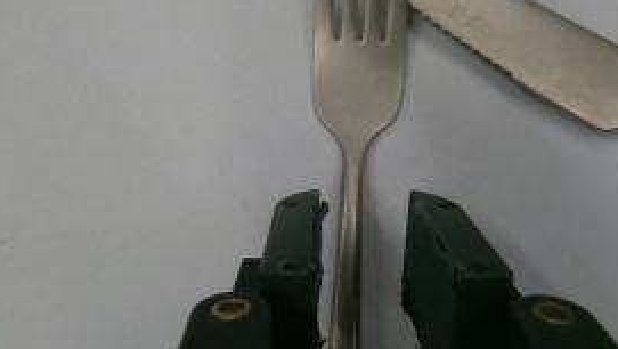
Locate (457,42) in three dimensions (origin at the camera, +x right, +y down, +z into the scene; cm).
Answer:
(3.8, -3.4, 12.9)

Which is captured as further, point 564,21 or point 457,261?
point 564,21

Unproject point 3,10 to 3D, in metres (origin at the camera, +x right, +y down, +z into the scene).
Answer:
(-0.085, -0.046, 0.140)

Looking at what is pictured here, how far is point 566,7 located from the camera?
0.129 m

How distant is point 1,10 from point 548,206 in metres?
0.156

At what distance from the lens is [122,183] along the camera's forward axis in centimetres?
13.0

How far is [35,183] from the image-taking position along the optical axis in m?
0.132

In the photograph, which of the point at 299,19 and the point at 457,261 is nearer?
the point at 457,261

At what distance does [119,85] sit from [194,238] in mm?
46

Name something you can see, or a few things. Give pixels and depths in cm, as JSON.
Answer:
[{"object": "fork", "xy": [356, 92], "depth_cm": 12.8}, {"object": "knife", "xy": [564, 62], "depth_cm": 12.4}]

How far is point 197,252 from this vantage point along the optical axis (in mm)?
126

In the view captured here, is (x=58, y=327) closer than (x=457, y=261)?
No

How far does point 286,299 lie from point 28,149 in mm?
97

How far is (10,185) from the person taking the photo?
132 mm

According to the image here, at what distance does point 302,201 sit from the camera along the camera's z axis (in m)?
0.096

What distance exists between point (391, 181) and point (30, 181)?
9.5cm

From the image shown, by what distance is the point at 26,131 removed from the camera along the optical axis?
134 millimetres

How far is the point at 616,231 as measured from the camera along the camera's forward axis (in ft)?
0.392
